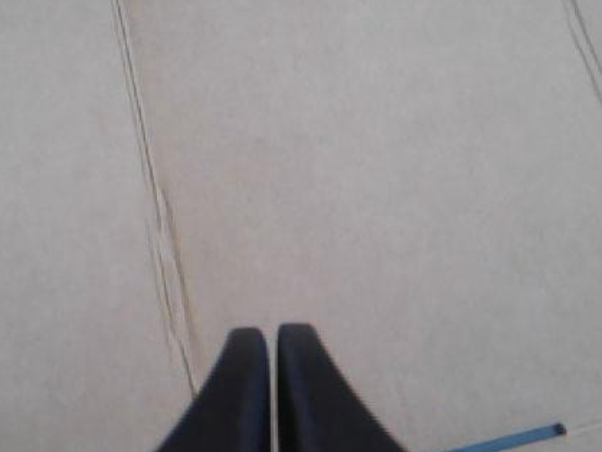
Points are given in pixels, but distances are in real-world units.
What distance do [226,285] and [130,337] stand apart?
0.121 feet

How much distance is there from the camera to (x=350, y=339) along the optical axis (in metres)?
0.246

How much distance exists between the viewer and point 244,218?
0.837 ft

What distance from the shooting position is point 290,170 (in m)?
0.261

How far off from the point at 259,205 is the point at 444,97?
82 mm

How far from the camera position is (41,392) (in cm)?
23.5

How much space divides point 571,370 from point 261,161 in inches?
5.04

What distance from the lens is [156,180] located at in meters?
0.256

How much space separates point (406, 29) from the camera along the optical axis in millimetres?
278

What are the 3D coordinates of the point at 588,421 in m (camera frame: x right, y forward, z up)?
(0.094, 0.245, -0.064)

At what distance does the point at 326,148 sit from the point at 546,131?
3.25 inches

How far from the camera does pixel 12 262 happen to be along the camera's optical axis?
0.245 metres

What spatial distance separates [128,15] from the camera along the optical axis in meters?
0.273

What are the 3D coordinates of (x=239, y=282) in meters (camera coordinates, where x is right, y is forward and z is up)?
(-0.021, 0.249, -0.020)

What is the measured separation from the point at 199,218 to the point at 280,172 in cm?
3.4

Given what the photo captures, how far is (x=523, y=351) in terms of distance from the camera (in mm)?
249

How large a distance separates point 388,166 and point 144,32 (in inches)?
4.22

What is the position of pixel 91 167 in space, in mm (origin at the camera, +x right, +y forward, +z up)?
(-76, 256, 21)
